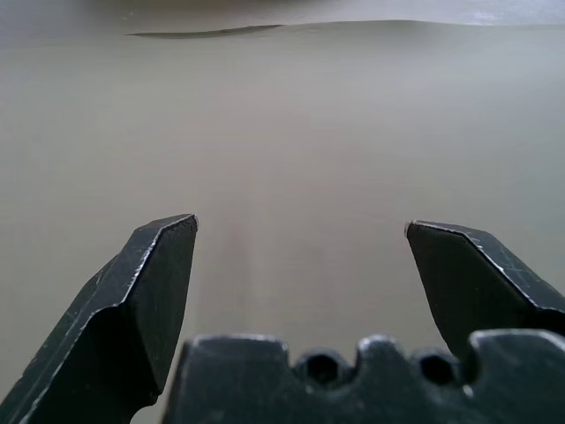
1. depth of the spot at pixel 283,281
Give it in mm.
136mm
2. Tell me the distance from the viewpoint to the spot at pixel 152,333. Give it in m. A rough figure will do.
0.07m
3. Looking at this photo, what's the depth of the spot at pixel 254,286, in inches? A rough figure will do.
5in
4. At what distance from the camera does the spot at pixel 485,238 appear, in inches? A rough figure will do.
3in
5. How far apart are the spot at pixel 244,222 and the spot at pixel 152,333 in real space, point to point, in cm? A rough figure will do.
9cm
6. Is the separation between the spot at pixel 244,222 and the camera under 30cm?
yes
